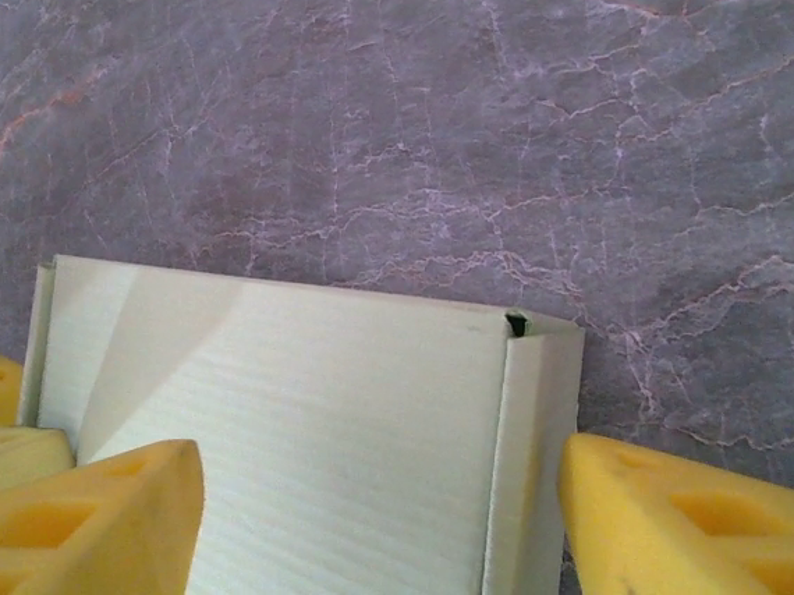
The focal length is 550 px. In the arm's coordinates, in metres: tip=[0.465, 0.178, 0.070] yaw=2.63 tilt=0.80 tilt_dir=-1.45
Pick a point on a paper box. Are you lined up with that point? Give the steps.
Paper box: pixel (380, 434)
Where the gripper would land if it went straight down: (399, 453)
Error right in the picture ≈ -0.004 m
Error up in the picture ≈ 0.003 m
Picture right, in the arm's axes = (cos(yaw), sin(yaw)) = (cos(2.63), sin(2.63)) = (-0.872, 0.490)
Picture up, in the arm's axes = (-sin(yaw), cos(yaw)) = (-0.490, -0.872)
Move = error right × picture right + error up × picture up = -0.004 × (-0.872, 0.490) + 0.003 × (-0.490, -0.872) = (0.002, -0.005) m
New position = tip + move = (0.465, 0.178) + (0.002, -0.005) = (0.467, 0.173) m
Length of the move = √(0.002² + (-0.005)²) = 0.005 m
Lined up (within 0.02 m)? 0.005 < 0.02, so yes
